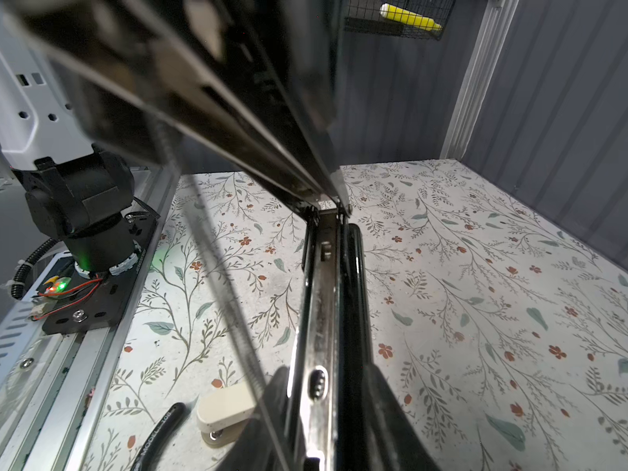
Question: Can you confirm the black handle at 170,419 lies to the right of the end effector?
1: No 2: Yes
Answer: 1

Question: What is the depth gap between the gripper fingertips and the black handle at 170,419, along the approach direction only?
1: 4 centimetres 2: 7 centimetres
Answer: 2

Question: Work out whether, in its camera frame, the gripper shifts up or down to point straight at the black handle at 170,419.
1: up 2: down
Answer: 2

